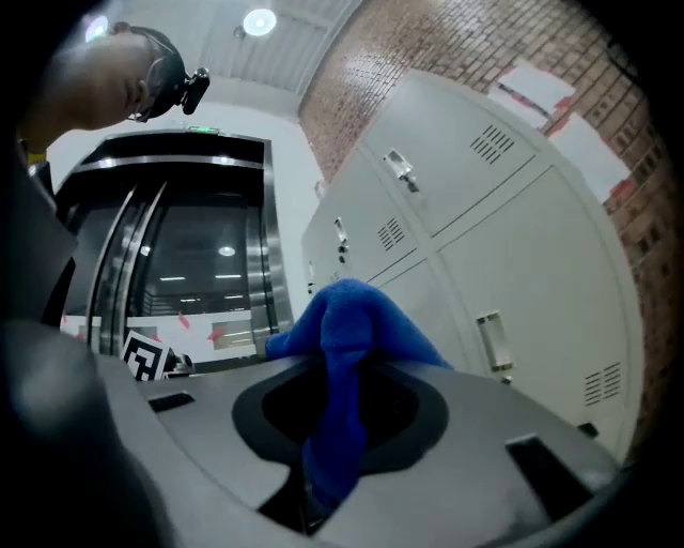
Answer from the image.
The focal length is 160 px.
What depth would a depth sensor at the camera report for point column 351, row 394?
84 mm
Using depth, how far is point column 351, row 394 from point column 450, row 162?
400 mm
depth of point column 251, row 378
61 mm
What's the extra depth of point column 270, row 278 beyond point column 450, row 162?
487 mm
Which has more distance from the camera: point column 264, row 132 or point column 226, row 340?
point column 264, row 132
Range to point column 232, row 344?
685 mm
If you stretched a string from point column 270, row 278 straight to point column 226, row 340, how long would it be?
403 mm
